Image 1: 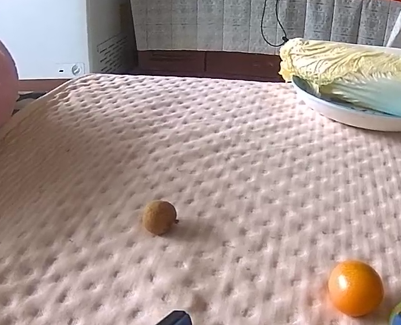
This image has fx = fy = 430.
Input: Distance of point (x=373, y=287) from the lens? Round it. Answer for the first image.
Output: The depth is 9 inches.
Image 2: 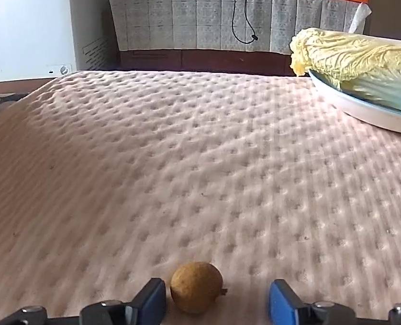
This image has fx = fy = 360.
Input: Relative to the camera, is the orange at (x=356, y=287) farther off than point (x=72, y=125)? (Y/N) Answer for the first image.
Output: N.
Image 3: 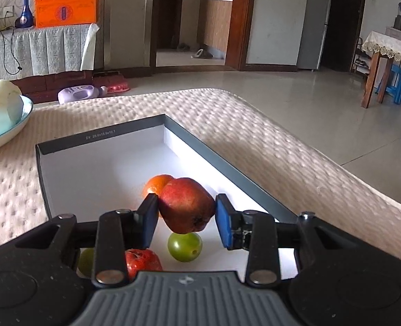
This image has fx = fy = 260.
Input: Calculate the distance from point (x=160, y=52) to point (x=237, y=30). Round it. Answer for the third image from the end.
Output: Best guess: 15 inches.
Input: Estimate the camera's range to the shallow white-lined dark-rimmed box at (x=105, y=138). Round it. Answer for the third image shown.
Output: 12 inches or so.
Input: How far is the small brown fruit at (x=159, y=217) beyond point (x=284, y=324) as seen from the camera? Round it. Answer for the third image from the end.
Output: by 3 inches
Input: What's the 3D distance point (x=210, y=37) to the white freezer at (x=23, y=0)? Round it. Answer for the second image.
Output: About 37 inches, straight-line.
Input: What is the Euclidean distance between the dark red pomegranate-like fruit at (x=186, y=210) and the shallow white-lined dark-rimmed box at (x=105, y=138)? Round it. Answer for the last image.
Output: They're about 8 inches apart.
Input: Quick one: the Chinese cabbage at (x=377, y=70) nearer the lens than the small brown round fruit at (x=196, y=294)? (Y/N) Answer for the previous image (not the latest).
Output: N.
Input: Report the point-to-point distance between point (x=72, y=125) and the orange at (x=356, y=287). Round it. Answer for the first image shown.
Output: The distance is about 15 inches.
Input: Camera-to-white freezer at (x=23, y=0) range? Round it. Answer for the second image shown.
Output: Around 57 inches.
